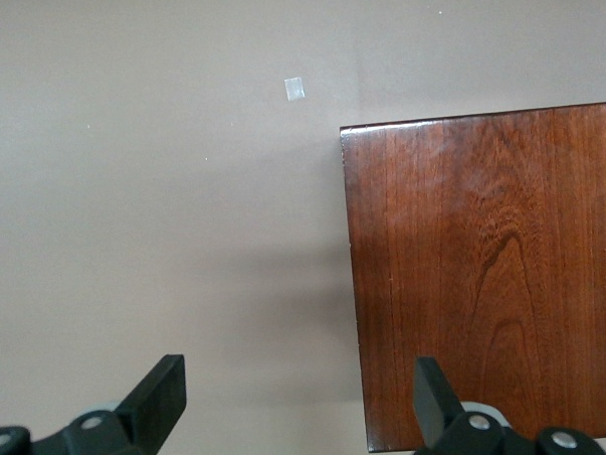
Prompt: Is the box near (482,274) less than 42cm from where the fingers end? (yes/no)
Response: yes

